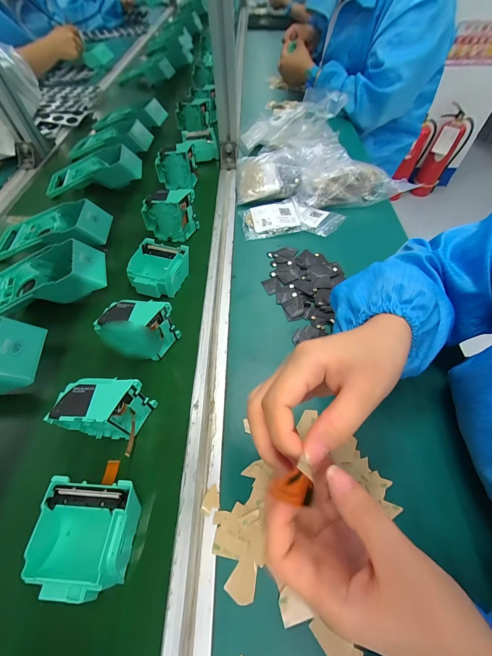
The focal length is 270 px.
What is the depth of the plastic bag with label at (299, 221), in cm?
48.4
